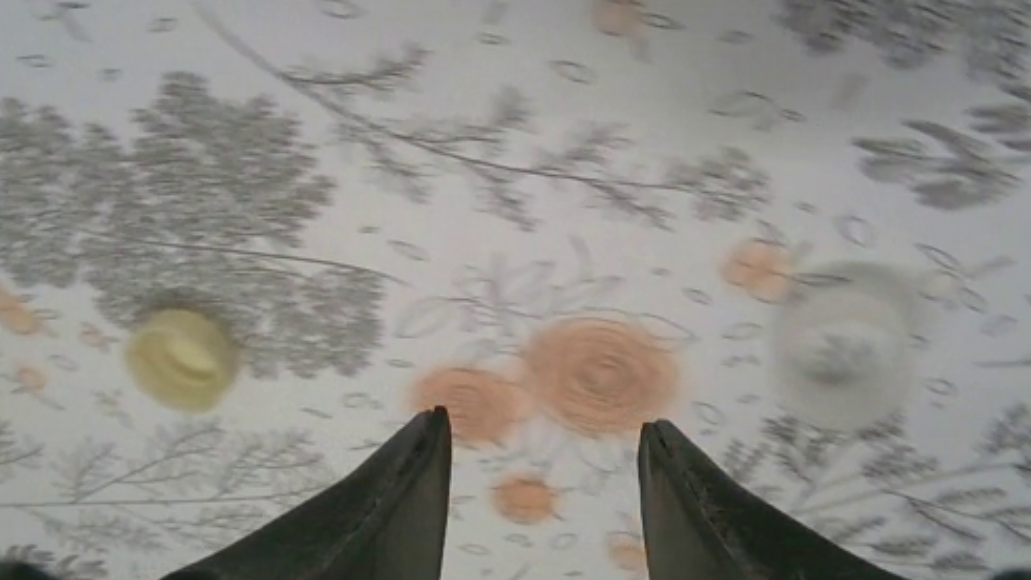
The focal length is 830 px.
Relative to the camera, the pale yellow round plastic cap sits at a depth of 9.5 inches.
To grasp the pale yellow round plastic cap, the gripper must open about 1.2 inches.
